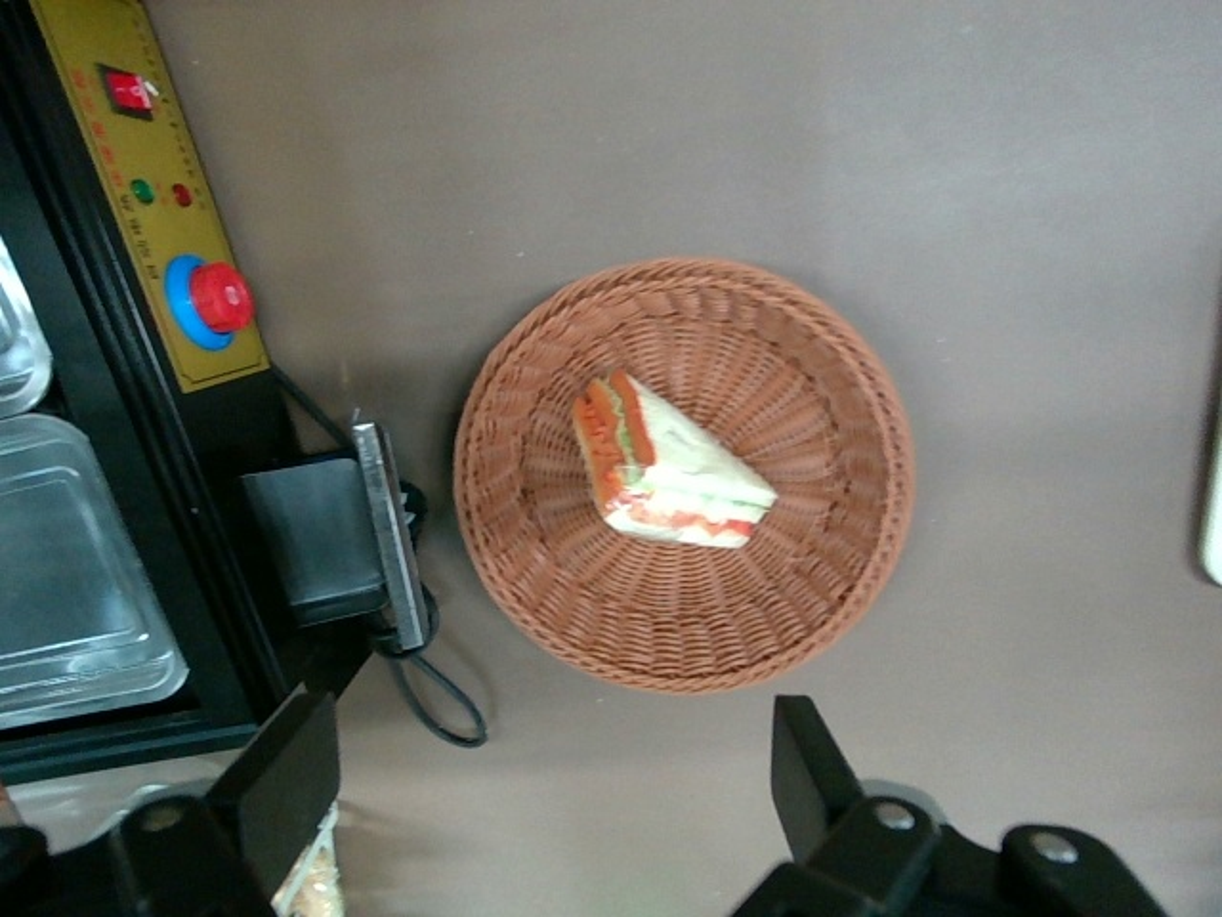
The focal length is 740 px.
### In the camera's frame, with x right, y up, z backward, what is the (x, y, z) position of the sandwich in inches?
(1.1, -0.3, -15.6)

